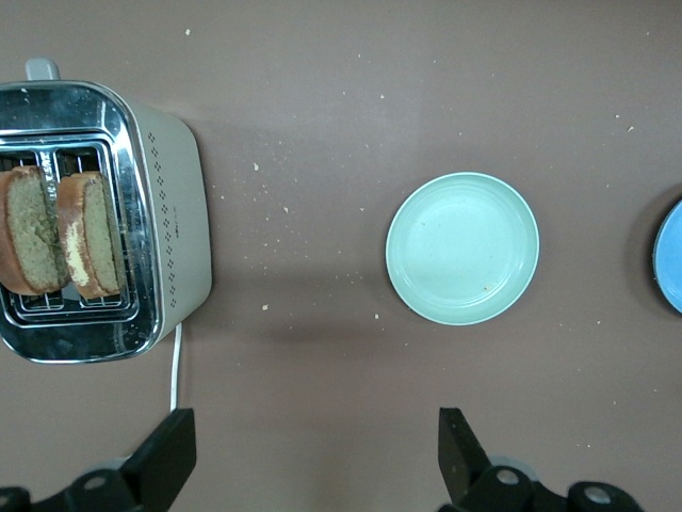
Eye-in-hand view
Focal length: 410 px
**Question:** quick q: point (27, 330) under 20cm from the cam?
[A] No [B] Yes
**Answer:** A

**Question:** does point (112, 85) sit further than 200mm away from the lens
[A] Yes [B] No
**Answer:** A

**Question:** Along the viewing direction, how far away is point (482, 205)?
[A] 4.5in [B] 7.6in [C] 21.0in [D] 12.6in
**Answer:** C

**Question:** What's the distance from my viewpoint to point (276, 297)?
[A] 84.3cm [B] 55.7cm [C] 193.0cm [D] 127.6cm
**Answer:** B

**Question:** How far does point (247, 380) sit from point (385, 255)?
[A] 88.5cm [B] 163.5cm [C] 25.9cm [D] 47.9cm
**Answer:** C

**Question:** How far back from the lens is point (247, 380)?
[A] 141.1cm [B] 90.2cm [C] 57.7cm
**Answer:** C

